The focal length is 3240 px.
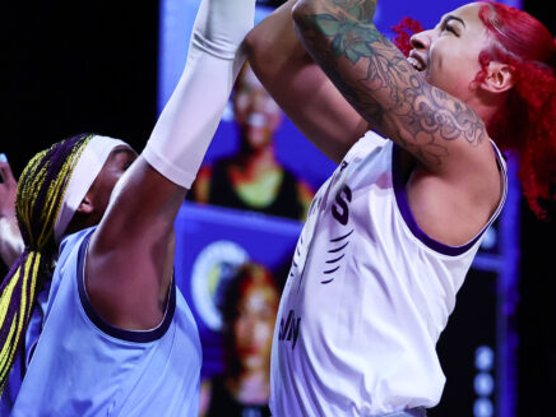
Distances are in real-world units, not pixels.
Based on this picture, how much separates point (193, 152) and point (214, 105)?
0.50 feet

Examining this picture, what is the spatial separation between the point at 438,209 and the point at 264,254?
7.30 metres

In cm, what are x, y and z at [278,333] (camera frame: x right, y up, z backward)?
(0, -23, -597)

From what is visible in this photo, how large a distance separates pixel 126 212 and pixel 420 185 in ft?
1.85

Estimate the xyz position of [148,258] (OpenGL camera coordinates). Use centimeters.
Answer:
(-22, -9, -562)

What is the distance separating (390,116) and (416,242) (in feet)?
0.84

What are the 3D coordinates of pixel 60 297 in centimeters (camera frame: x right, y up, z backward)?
(-40, -16, -594)

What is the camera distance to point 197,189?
12677 mm

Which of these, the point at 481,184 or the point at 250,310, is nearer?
the point at 481,184

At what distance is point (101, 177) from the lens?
20.3 feet

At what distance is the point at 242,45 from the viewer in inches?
255

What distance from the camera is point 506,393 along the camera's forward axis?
14024 mm

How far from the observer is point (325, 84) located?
21.4 ft

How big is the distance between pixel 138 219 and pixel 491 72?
93cm

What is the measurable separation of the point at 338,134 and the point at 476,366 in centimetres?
739

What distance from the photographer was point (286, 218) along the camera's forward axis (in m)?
13.1

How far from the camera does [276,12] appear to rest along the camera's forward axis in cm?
630

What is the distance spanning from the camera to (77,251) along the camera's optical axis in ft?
19.5

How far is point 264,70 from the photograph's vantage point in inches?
255

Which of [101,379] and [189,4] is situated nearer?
[101,379]

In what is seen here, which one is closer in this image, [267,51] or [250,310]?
[267,51]
